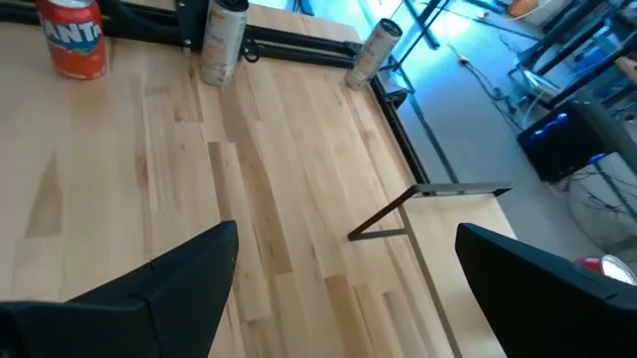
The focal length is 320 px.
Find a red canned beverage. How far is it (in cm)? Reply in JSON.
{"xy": [70, 16], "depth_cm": 39.8}
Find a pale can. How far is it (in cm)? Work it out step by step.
Position in the image: (385, 35)
Endpoints: (351, 87), (394, 22)
Size in pixels = sqrt((394 - 351)**2 + (87 - 22)**2) = 78 px
Actual size ~ 16.4 cm
Distance from the camera = focal length * actual size / size in pixels = 320 * 16.4 / 78 = 67.3 cm
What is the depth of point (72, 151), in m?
0.425
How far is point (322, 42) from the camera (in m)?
0.773
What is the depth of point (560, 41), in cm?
356.0
